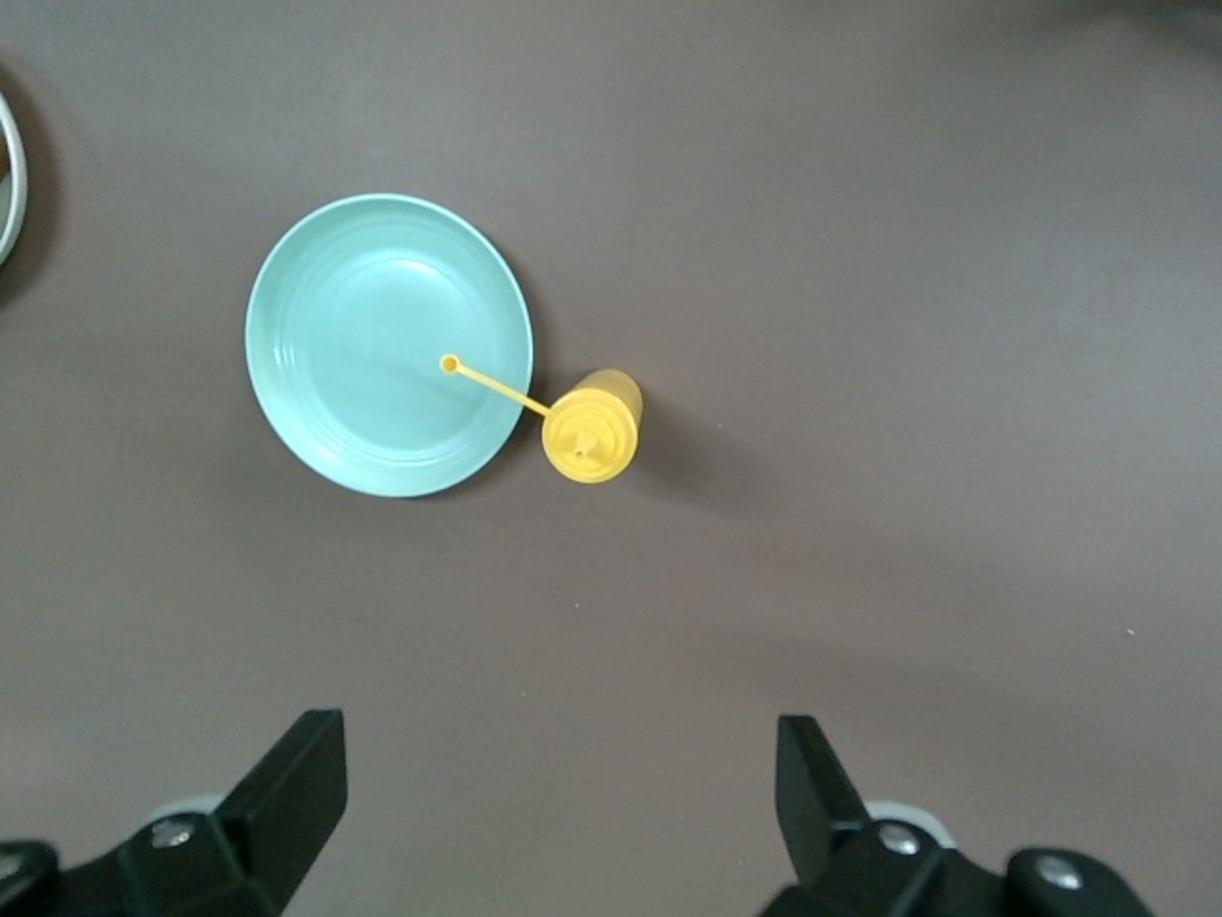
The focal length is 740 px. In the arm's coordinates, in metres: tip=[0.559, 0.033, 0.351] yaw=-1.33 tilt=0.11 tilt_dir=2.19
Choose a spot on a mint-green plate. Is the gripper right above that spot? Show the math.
Mint-green plate: pixel (384, 285)
Where the gripper would land: (648, 468)
Offset right in the image ≈ -0.180 m
Offset up in the image ≈ 0.126 m
Image right, in the arm's axes = (cos(yaw), sin(yaw)) = (cos(-1.33), sin(-1.33)) = (0.238, -0.971)
Image up, in the arm's axes = (-sin(yaw), cos(yaw)) = (0.971, 0.238)
Move = offset right * image right + offset up * image up = -0.180 * (0.238, -0.971) + 0.126 * (0.971, 0.238) = (0.080, 0.205) m
Goal = tip + move = (0.559, 0.033) + (0.080, 0.205) = (0.639, 0.238) m
Distance to move = sqrt(0.080^2 + 0.205^2) = 0.220 m
Lined up (within 0.02 m)? 0.220 >= 0.02, so no
